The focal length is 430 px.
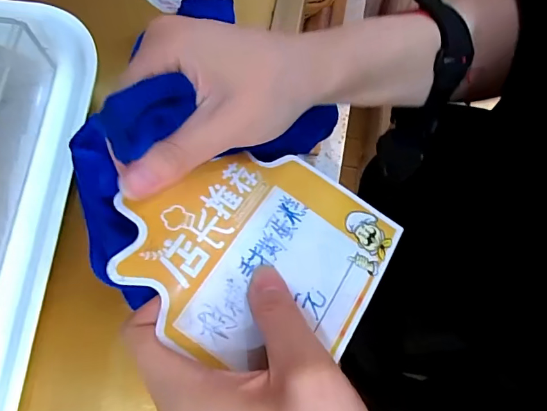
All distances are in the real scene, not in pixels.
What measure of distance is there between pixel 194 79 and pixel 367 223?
10.7 centimetres

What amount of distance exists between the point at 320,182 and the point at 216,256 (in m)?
0.069

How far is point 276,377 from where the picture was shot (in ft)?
0.482

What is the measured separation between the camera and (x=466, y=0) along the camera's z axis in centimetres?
28.6

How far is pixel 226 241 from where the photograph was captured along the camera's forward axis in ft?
0.610

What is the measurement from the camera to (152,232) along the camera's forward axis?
17.9cm

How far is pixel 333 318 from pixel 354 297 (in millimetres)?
14

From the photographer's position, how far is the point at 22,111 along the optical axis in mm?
262

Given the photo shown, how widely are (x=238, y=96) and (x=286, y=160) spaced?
0.047 m

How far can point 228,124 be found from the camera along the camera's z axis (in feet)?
0.614

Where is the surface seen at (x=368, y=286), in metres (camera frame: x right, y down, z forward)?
(0.045, 0.038, 0.200)

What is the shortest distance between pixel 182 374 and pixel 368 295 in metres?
0.093

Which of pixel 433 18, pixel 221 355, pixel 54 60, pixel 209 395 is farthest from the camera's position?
pixel 54 60

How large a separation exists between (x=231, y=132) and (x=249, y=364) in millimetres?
98

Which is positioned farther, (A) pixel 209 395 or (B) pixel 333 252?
(B) pixel 333 252

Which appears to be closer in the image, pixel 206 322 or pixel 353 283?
pixel 206 322

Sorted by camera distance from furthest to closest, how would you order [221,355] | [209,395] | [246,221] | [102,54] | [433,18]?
[102,54], [433,18], [246,221], [221,355], [209,395]

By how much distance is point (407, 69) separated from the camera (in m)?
0.244

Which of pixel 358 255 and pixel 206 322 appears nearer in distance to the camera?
pixel 206 322

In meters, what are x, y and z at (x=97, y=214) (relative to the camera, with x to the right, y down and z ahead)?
(-0.100, 0.005, 0.243)

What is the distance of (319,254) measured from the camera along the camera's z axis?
19.9cm

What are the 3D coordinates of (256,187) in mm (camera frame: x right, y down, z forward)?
(-8, -8, 204)

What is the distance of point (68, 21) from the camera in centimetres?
28.0
